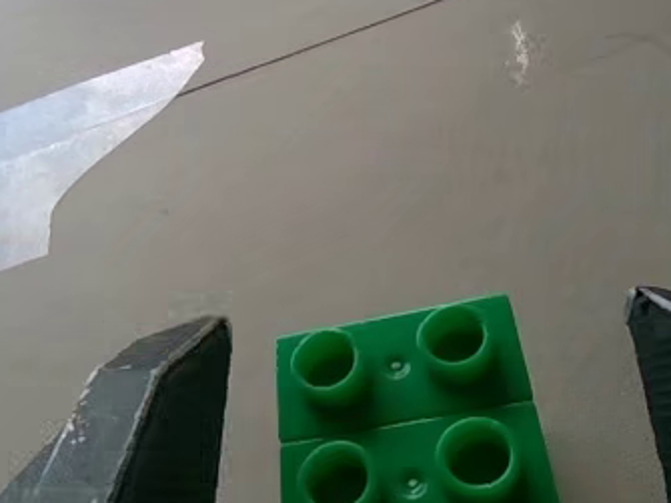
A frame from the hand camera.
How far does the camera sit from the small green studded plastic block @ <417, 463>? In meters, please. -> In this image, the depth of the small green studded plastic block @ <417, 463> is roughly 0.094 m.
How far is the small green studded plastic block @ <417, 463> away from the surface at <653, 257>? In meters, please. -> The real-world distance between the small green studded plastic block @ <417, 463> and the surface at <653, 257> is approximately 0.075 m.
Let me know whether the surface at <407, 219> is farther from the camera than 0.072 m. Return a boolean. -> true
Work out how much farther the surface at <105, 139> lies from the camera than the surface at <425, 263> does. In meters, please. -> The distance from the camera to the surface at <105, 139> exceeds that to the surface at <425, 263> by 0.056 m.
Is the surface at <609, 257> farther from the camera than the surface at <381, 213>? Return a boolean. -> false
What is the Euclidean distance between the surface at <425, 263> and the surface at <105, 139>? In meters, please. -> The distance from the surface at <425, 263> to the surface at <105, 139> is 0.102 m.
